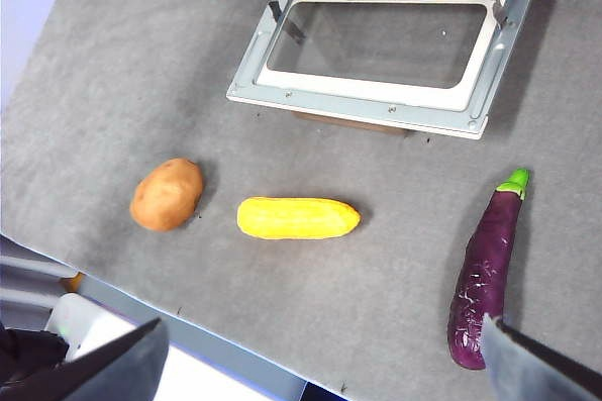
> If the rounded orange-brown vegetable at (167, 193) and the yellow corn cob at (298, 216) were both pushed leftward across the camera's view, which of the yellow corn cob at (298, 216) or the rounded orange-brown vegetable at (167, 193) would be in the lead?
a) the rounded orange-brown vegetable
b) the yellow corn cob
a
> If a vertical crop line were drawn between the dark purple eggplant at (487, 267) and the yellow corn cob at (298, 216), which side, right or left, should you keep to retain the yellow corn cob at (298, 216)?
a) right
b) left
b
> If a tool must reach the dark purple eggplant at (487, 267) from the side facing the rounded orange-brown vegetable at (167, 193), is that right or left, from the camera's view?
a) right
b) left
b
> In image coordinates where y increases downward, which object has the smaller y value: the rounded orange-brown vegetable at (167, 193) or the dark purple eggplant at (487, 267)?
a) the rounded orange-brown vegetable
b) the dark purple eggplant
a
